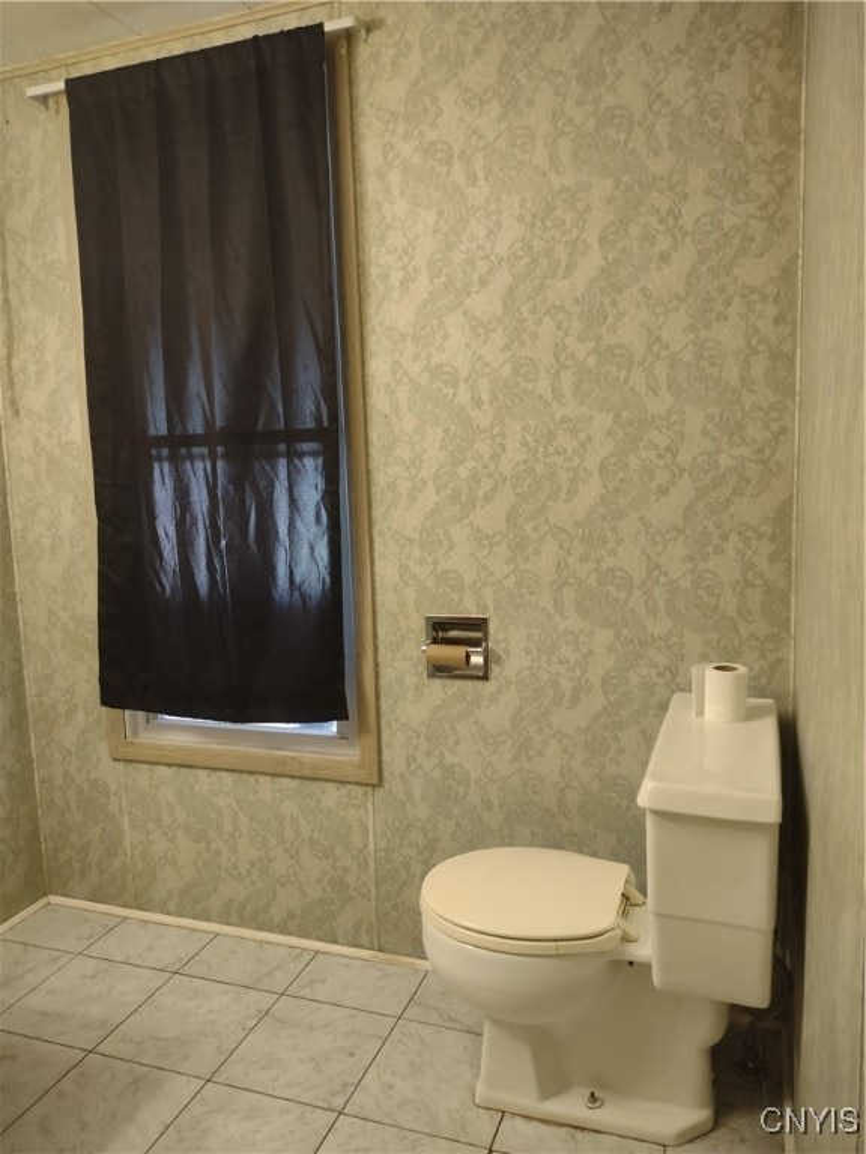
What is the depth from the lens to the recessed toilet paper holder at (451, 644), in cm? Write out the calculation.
Edge pixels: (421, 649), (489, 648)
Physical span across the view ≈ 17.8 cm
Apparent span = √((489 − 421)² + (649 − 648)²) = 68 px
Focal length ≈ 820 px
Distance from the camera = focal length × physical span ÷ apparent span = 820 × 17.8 ÷ 68 = 214.6 cm
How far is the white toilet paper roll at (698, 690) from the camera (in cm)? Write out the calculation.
Edge pixels: (698, 663), (698, 717)
Physical span across the view ≈ 11.8 cm
Apparent span = 717 − 663 = 54 px
Distance from the camera = focal length × physical span ÷ apparent span = 820 × 11.8 ÷ 54 = 179.2 cm
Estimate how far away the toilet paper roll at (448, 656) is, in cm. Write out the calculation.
Edge pixels: (423, 654), (469, 657)
Physical span across the view ≈ 11.7 cm
Apparent span = √((469 − 423)² + (657 − 654)²) = 46 px
Distance from the camera = focal length × physical span ÷ apparent span = 820 × 11.7 ÷ 46 = 208.6 cm
